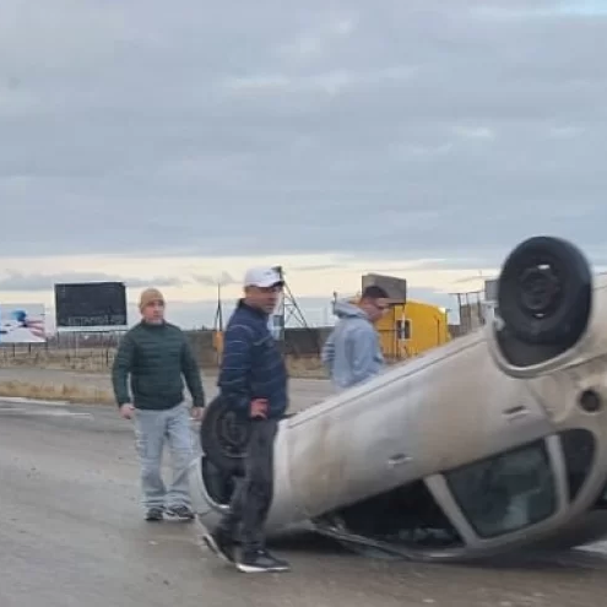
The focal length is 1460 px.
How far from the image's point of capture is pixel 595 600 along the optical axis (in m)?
7.22

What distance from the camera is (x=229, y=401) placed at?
879 cm

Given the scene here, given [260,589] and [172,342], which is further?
[172,342]

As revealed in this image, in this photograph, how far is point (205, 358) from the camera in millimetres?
48053

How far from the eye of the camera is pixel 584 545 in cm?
824

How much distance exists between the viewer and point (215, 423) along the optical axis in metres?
9.27

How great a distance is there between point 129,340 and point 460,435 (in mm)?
3725

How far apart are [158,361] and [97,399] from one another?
1695cm

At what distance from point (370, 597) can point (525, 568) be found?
1056 millimetres

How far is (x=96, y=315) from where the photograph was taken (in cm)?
6951

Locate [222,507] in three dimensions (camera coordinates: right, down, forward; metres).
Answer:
(-0.51, 1.28, 9.21)

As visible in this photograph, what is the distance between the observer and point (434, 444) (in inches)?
310

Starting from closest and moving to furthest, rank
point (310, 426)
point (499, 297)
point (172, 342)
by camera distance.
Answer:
point (499, 297) → point (310, 426) → point (172, 342)

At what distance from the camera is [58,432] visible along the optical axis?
770 inches

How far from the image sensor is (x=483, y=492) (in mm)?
7920

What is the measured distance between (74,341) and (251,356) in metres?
71.2

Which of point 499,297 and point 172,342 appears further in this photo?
point 172,342

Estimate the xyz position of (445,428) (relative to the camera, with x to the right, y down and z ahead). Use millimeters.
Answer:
(760, 668, 7800)

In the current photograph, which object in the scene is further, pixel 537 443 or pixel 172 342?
pixel 172 342

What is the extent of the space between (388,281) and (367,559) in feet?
6.90

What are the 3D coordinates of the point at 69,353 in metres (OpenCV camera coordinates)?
(-12.11, 2.60, 75.38)

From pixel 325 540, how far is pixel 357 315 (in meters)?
1.51

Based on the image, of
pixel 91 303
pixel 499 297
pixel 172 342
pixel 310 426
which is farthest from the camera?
pixel 91 303
